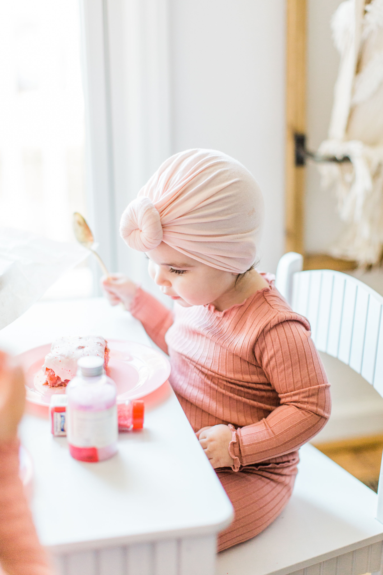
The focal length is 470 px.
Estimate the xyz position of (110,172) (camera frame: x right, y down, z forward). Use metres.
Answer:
(-0.21, -0.31, 1.25)

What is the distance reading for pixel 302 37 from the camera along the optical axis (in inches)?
48.5

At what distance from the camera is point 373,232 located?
1.33 meters

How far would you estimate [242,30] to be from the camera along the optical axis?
1229 mm

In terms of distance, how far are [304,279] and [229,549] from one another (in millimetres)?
579

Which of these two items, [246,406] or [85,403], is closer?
[85,403]

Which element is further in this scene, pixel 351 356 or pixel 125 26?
pixel 125 26

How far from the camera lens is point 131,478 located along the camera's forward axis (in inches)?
21.1

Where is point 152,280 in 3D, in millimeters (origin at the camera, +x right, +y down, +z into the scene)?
(-108, -20, 1288)

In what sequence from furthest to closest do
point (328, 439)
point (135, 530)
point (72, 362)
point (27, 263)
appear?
point (328, 439) > point (27, 263) > point (72, 362) > point (135, 530)

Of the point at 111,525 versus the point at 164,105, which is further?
the point at 164,105

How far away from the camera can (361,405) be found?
1.60 meters

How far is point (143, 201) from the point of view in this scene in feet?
2.38

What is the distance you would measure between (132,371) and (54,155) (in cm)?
104

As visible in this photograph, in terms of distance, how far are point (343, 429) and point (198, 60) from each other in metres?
1.25

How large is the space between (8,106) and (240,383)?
41.6 inches

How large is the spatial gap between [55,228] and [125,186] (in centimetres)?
57

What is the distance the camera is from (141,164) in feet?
3.98

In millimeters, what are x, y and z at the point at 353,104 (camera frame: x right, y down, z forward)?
(428, -481, 1236)

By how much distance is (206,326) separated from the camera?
0.91 m

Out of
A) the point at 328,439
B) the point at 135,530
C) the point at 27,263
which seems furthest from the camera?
the point at 328,439

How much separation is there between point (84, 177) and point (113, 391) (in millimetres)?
938

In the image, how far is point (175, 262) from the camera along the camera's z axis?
0.78 metres
